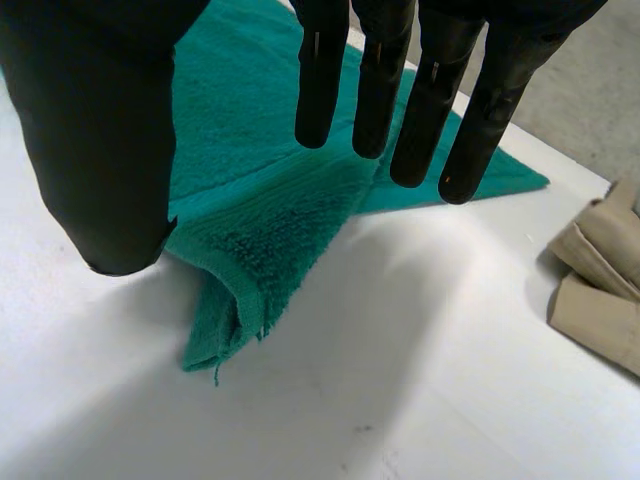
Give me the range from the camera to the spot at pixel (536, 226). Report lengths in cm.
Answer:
28.9 cm
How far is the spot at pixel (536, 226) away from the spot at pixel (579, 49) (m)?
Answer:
0.371 m
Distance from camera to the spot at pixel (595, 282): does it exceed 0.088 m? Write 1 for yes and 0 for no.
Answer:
1
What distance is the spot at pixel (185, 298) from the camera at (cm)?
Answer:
13.1 cm
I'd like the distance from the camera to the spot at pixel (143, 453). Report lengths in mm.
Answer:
96 mm
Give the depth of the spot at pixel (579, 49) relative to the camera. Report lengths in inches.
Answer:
20.1 in
